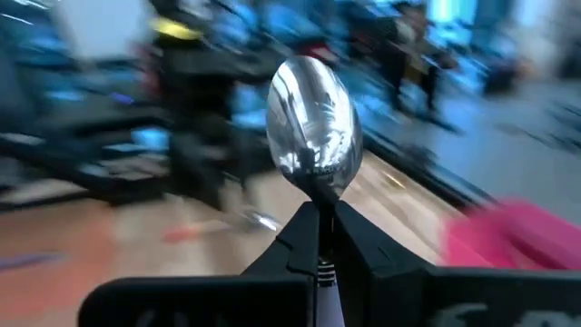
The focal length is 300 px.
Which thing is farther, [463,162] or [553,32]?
[553,32]

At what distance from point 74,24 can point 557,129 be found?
4.519 meters

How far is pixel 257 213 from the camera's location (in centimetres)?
47.3

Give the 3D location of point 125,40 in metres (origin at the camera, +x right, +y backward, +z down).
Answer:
(-1.505, -2.575, -1.089)

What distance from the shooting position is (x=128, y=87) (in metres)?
1.097

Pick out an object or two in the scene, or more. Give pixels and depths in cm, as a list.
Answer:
- silver bowl (316,127): 10.7 cm

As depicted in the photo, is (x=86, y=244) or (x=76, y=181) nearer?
(x=86, y=244)

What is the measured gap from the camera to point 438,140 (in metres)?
2.825

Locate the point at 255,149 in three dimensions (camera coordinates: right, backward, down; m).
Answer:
(-0.041, -0.299, -0.015)

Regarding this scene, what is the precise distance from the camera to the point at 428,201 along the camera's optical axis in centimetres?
47.7

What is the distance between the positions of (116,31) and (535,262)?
3.125 meters

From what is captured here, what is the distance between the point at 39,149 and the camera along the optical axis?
17.46 inches

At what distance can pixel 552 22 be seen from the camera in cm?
325.7

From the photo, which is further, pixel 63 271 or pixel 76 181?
pixel 76 181

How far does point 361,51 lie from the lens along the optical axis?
2.495 meters

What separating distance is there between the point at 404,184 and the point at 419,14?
2.625 meters

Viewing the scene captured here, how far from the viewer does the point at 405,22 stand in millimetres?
2509

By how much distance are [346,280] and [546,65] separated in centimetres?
463.0
